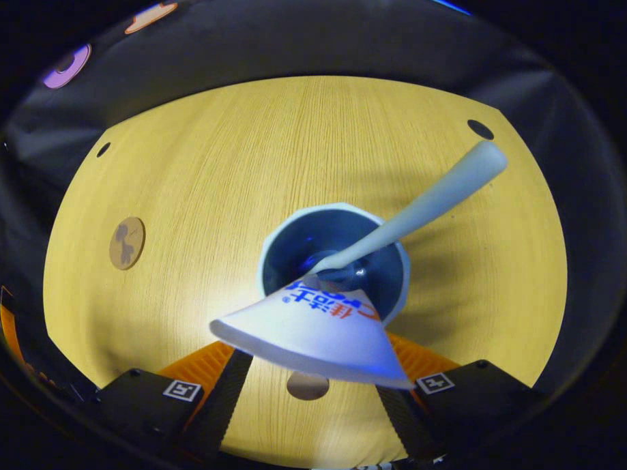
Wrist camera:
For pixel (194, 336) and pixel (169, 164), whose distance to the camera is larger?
pixel (169, 164)

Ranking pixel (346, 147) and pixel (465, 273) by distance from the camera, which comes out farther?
pixel (346, 147)

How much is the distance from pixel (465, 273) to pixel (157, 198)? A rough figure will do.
42 cm

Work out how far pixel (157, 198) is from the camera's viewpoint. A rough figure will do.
26 cm

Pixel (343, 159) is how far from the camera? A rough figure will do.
26 cm

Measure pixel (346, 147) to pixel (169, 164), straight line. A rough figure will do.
28 cm

